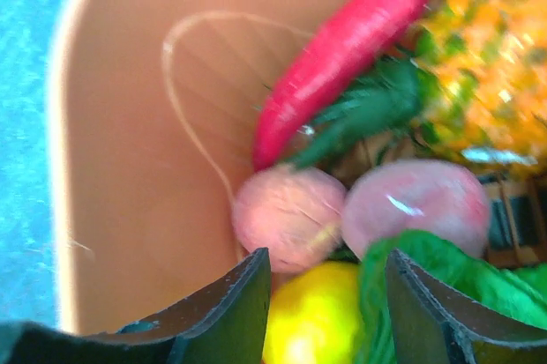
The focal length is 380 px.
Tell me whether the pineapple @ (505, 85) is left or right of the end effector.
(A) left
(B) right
B
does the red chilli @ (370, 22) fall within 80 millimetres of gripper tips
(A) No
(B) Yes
A
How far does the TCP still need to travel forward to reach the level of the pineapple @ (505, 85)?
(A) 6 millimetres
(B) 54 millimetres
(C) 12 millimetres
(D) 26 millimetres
B
